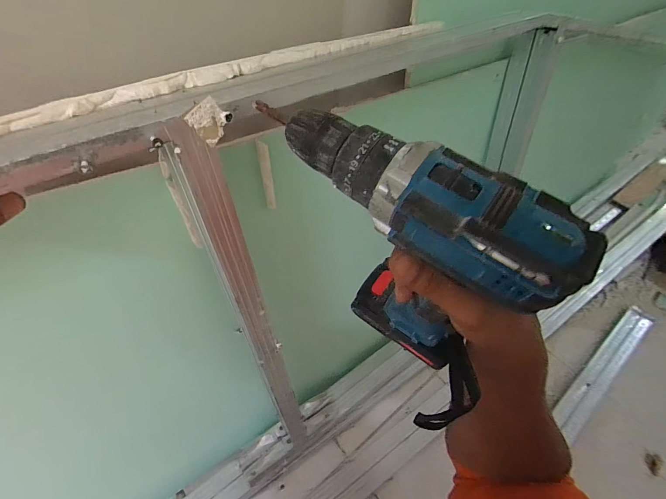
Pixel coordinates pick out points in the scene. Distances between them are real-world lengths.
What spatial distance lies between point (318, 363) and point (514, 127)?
0.594 meters

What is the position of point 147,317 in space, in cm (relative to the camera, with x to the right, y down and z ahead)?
(-40.9, 15.0, 71.2)

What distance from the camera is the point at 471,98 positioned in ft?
2.114

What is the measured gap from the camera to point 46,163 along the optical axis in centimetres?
20.5

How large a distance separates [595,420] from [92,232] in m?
1.258

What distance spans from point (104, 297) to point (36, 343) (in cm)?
12.8

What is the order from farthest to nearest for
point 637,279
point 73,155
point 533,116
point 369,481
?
point 637,279 → point 369,481 → point 533,116 → point 73,155

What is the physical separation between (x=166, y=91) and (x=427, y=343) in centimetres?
31.7

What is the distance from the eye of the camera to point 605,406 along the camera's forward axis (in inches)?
32.18

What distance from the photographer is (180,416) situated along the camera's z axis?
2.362ft

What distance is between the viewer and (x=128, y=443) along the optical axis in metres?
0.665

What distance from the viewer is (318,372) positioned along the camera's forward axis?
2.156 feet

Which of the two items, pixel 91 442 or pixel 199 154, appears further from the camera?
pixel 91 442

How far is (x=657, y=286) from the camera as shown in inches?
42.67

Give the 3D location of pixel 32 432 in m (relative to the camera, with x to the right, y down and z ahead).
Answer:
(-0.534, 0.326, 0.574)

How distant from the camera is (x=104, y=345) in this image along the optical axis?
2.199 feet

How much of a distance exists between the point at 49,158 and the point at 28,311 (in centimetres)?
55.9

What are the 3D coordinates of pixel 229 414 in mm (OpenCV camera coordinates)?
(-240, 382, 747)

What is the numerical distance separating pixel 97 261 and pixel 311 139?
0.658 m

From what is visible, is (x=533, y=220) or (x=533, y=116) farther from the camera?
(x=533, y=116)

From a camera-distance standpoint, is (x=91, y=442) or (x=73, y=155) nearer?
(x=73, y=155)

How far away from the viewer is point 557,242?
15.7cm

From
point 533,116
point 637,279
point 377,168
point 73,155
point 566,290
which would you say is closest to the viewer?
point 566,290
